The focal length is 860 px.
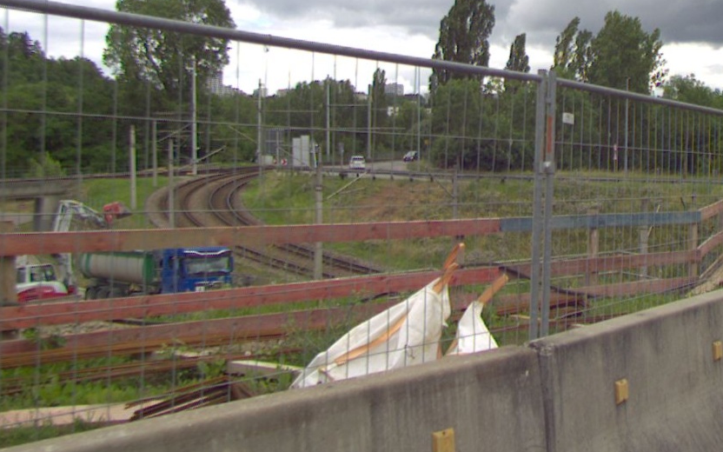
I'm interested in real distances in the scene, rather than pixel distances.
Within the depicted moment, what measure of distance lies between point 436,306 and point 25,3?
605cm

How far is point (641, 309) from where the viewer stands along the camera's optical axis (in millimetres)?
8363

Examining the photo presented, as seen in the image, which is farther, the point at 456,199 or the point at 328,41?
the point at 456,199

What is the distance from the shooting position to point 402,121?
359cm

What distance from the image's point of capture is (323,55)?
129 inches

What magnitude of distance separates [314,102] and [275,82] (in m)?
0.28

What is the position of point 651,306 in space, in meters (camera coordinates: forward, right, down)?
(8.34, 2.90, 0.79)

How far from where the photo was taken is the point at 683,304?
8684 mm

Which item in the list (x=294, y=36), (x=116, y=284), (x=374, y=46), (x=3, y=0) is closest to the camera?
(x=3, y=0)

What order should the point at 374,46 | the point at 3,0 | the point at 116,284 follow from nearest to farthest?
the point at 3,0
the point at 374,46
the point at 116,284

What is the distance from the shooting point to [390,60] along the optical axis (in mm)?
3476

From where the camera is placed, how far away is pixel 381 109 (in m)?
3.54

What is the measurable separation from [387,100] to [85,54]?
45.1 inches

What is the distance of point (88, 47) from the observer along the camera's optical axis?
279 cm

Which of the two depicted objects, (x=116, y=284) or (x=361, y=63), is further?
(x=116, y=284)

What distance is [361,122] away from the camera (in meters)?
3.45

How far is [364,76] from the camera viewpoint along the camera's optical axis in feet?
11.2

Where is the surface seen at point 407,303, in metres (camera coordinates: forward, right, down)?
(8.17, 0.46, 0.70)

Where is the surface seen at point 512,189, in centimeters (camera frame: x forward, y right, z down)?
(5428, 973, -220)

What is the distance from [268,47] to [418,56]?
684mm

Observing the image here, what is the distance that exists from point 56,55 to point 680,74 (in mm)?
74159

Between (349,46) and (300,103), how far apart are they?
13.6 inches

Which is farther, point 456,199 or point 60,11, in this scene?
point 456,199
